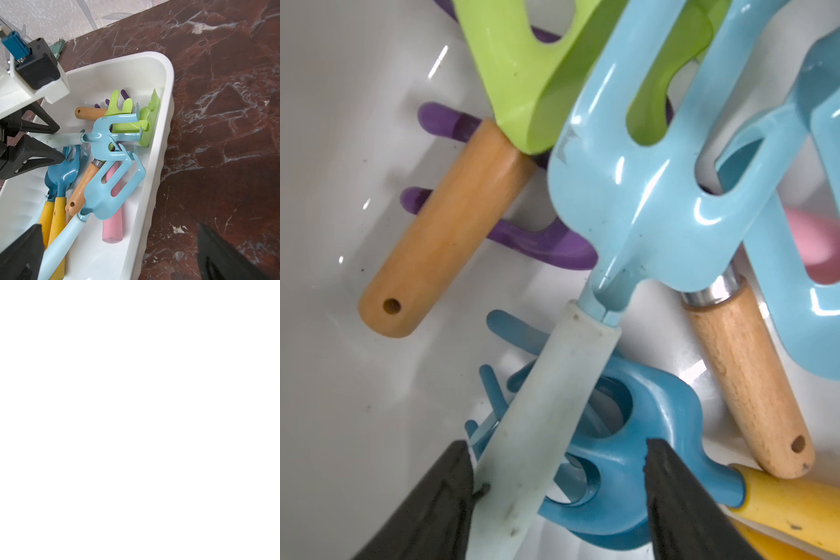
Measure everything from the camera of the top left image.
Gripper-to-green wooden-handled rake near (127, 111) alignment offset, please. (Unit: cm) Right by 1.1 cm, up by 2.2 cm
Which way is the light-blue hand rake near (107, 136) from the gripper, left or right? Left
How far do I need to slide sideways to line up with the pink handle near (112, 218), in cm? Left by 0.9 cm
